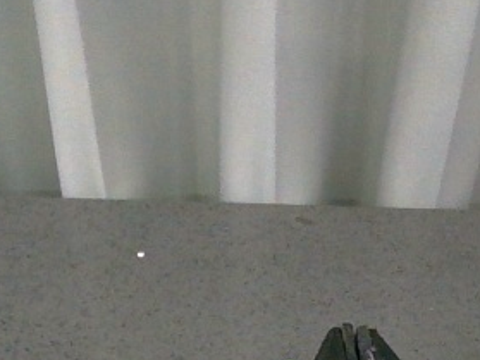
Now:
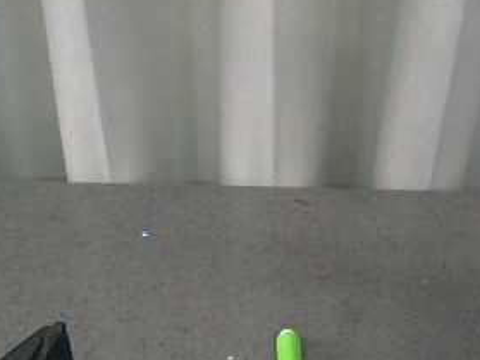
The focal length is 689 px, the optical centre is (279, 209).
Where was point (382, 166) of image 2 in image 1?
[388, 182]
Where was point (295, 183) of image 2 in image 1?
[297, 200]
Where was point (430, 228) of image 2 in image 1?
[438, 249]
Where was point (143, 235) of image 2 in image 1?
[139, 255]
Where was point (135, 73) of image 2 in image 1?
[132, 86]
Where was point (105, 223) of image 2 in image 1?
[100, 242]
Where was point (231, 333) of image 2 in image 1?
out of view
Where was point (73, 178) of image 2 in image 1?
[67, 193]
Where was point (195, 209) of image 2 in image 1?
[193, 227]
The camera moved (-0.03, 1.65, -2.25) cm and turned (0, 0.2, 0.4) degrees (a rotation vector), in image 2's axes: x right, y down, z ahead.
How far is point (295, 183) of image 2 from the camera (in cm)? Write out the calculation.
Same point in image 1: (297, 200)
Lens distortion: small
Corrected for the turn = (297, 200) rotated by (0, -0.2, -0.4) degrees = (295, 200)
Shift in y = 200 - 183 = 17 px
Pixels from centre = 200 - 209 = -9 px
Depth = (focal length * move down - pixels from centre * move ahead) / shift = (689 * 1.65 - (-9) * (-2.25)) / 17 = (1136.85 - 20.25) / 17 = 1116.6 / 17 = 65.7 cm
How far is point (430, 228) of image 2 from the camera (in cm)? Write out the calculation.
Same point in image 1: (438, 249)
Lens distortion: small
Corrected for the turn = (438, 249) rotated by (0, -0.2, -0.4) degrees = (436, 248)
Shift in y = 248 - 228 = 20 px
Pixels from centre = 248 - 209 = 39 px
Depth = (focal length * move down - pixels from centre * move ahead) / shift = (689 * 1.65 - 39 * (-2.25)) / 20 = (1136.85 - (-87.75)) / 20 = 1224.6 / 20 = 61.2 cm
